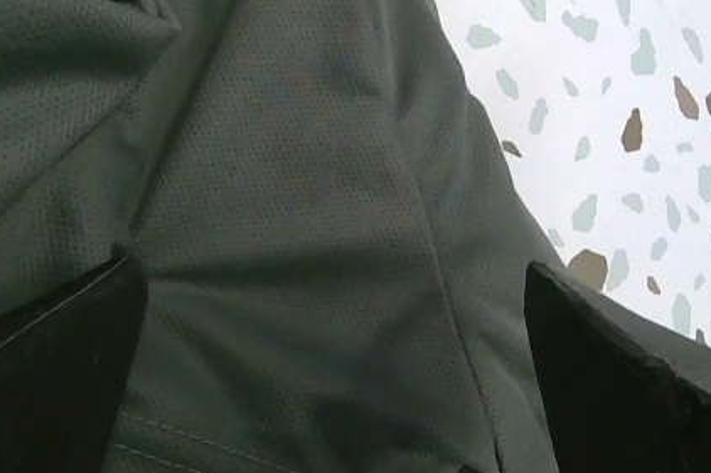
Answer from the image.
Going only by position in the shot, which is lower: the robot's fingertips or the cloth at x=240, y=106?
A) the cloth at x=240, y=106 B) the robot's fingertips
B
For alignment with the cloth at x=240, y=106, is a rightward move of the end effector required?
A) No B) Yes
A
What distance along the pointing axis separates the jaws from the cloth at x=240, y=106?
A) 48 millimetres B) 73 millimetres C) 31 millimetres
C
